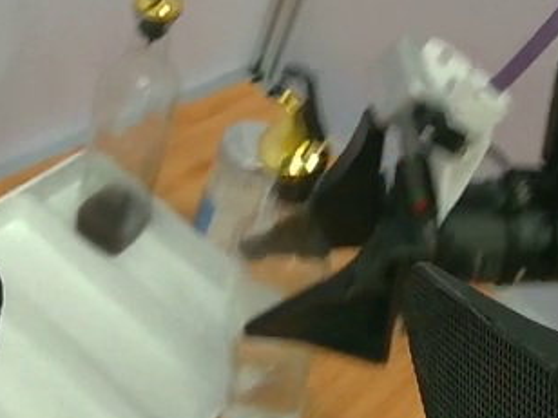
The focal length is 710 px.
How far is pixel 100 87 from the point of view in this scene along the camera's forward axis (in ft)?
1.753

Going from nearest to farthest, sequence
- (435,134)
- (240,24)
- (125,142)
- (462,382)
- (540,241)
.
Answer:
(462,382) → (435,134) → (540,241) → (125,142) → (240,24)

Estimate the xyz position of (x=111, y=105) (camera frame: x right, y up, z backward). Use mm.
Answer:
(-129, 80, -533)

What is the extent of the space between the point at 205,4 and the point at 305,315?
19.59 inches

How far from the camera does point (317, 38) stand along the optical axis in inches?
34.67

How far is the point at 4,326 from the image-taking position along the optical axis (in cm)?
56.7

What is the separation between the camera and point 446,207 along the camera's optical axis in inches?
13.43

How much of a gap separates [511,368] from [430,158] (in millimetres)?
231

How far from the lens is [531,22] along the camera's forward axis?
705 millimetres

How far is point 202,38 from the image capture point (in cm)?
82.2

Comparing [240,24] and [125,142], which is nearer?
[125,142]

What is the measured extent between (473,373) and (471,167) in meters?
0.222

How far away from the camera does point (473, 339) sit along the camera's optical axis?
4.64 inches

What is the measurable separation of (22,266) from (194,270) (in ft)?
0.521

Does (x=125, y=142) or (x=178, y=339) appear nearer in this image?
(x=125, y=142)

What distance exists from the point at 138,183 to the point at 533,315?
492 millimetres

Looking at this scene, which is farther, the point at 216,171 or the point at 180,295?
the point at 180,295

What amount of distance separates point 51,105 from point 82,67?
0.050 metres

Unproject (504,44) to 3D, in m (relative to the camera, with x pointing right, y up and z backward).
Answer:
(0.225, 0.166, -0.731)

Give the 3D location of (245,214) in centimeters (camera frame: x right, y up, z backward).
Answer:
(-3.0, -0.4, -61.4)

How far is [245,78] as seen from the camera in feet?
3.042

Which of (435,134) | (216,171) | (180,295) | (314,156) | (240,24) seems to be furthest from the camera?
(240,24)

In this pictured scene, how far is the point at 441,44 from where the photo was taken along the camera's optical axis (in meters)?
0.776
